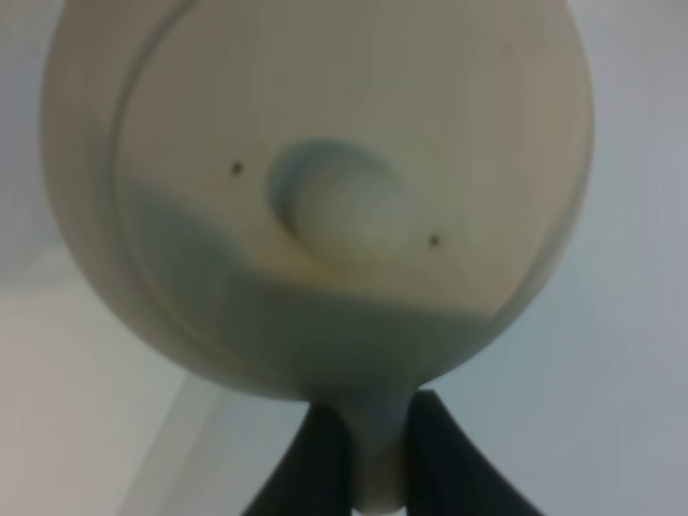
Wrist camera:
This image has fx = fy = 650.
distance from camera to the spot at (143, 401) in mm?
About 305 millimetres.

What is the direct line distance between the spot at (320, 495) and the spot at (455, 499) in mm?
About 17 millimetres.

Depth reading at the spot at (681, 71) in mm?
About 278 millimetres.

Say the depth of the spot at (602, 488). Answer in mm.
About 358 millimetres.

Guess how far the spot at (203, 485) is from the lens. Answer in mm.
About 405 millimetres.

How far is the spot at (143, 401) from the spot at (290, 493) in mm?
About 239 millimetres.

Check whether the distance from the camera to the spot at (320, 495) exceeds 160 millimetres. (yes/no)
No.

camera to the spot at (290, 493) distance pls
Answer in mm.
About 85 millimetres.

